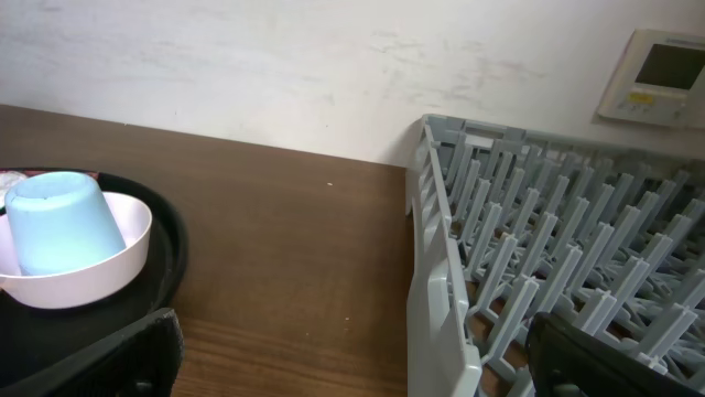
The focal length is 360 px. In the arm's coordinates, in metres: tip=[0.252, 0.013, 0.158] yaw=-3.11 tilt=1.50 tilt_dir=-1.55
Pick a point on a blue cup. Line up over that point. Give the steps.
Blue cup: at (67, 237)
Spot straight below the gripper: below the picture
Error right in the picture ≈ -0.197 m
Error up in the picture ≈ 0.144 m
Picture right, in the arm's axes = (cos(yaw), sin(yaw)) = (cos(-3.11), sin(-3.11)) = (-1.000, -0.032)
Picture up, in the arm's axes = (-sin(yaw), cos(yaw)) = (0.032, -1.000)
Move = error right × picture right + error up × picture up = -0.197 × (-1.000, -0.032) + 0.144 × (0.032, -1.000) = (0.202, -0.138) m
Goal = tip + move = (0.252, 0.013) + (0.202, -0.138) = (0.454, -0.125) m
Length of the move = √(0.202² + (-0.138)²) = 0.245 m
Lined up before moving (within 0.02 m)? 0.245 ≥ 0.02, so no
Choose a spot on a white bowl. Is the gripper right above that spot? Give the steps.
White bowl: at (72, 288)
Spot straight below the gripper: below the picture
Error right in the picture ≈ -0.192 m
Error up in the picture ≈ 0.129 m
Picture right, in the arm's axes = (cos(yaw), sin(yaw)) = (cos(-3.11), sin(-3.11)) = (-1.000, -0.032)
Picture up, in the arm's axes = (-sin(yaw), cos(yaw)) = (0.032, -1.000)
Move = error right × picture right + error up × picture up = -0.192 × (-1.000, -0.032) + 0.129 × (0.032, -1.000) = (0.196, -0.123) m
Goal = tip + move = (0.252, 0.013) + (0.196, -0.123) = (0.448, -0.110) m
Length of the move = √(0.196² + (-0.123)²) = 0.231 m
Lined up (within 0.02 m)? 0.231 ≥ 0.02, so no
